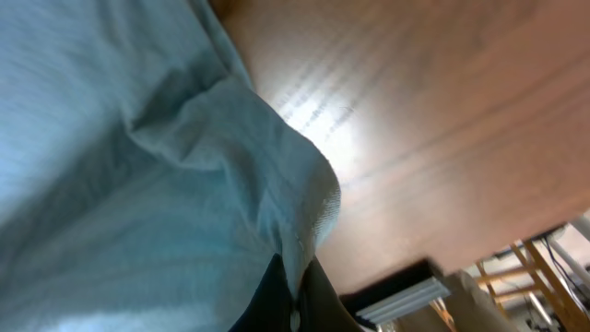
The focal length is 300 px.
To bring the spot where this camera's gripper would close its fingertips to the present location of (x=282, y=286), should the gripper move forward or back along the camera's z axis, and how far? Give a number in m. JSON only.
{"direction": "back", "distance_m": 0.025}

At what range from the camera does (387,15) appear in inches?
5.78

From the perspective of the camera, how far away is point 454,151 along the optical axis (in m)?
0.218

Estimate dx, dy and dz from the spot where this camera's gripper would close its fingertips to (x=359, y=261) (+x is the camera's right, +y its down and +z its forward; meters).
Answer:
(0.069, 0.064, 0.210)

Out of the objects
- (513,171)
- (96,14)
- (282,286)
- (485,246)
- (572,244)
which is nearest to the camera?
(282,286)

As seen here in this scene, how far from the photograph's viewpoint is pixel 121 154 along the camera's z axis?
157 millimetres

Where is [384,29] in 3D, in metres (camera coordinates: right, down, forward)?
(0.047, -0.069, 0.151)

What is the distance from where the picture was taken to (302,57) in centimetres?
15.5

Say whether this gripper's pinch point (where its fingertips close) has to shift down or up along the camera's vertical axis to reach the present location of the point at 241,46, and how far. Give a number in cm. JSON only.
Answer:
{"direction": "up", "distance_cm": 9.3}

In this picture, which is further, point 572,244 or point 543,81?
point 572,244

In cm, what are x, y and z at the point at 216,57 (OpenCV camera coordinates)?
(-3.6, -5.0, 14.0)

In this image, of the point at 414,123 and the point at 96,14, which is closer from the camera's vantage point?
the point at 96,14

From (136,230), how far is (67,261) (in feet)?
0.170

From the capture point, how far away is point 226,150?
145mm

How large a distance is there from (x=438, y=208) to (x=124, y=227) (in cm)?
24.4

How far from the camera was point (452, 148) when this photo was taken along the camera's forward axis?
216 mm

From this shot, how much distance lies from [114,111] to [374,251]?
253 millimetres

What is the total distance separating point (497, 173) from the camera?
0.244m

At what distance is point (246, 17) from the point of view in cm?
13.8

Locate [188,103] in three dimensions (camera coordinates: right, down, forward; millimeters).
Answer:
(-51, -30, 147)

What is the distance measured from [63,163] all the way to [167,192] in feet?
0.181

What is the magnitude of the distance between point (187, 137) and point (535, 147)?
25.3 centimetres

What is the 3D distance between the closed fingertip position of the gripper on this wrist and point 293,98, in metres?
0.104

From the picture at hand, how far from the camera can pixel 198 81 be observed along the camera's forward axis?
0.145 metres

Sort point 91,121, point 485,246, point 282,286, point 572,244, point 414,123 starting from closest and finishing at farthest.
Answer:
1. point 282,286
2. point 91,121
3. point 414,123
4. point 485,246
5. point 572,244

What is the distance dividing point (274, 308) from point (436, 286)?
330 mm

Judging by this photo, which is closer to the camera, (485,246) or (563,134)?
(563,134)
